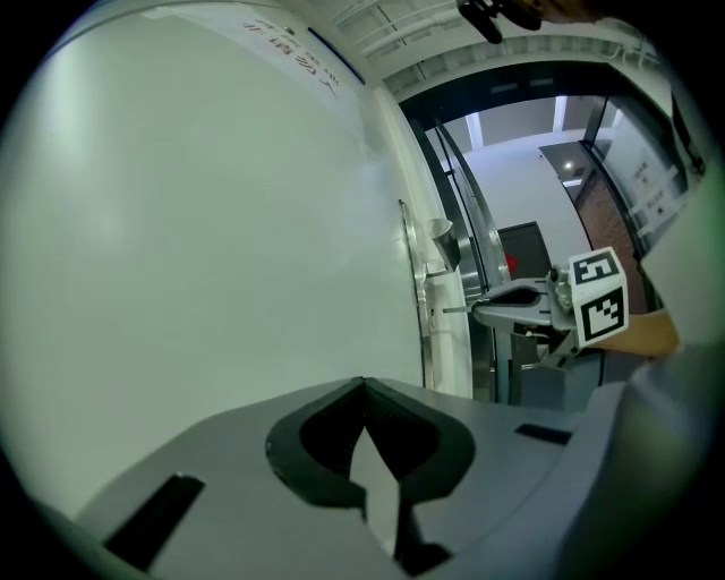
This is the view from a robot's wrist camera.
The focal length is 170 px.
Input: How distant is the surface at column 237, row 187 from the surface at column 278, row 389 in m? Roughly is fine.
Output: roughly 0.10 metres
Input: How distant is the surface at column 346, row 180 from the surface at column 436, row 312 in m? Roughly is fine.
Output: roughly 0.25 metres
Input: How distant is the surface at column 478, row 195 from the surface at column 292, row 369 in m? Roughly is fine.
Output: roughly 0.83 metres
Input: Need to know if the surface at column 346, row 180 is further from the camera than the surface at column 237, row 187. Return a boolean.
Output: true
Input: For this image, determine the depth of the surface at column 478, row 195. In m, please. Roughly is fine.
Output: roughly 0.57 metres
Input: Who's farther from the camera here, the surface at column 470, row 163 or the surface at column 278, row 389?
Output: the surface at column 470, row 163
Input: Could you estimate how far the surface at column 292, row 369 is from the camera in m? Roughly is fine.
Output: roughly 0.08 metres
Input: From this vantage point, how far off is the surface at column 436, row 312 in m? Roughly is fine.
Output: roughly 0.29 metres
